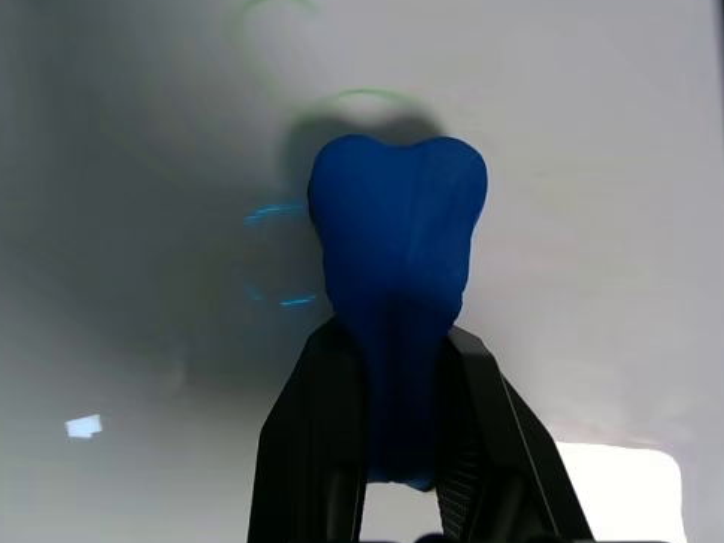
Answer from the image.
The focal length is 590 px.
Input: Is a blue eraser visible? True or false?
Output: true
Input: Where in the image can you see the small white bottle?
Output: This photo doesn't show any small white bottle.
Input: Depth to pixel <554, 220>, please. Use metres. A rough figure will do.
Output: Looks like 0.16 metres.
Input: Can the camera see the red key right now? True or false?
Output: false
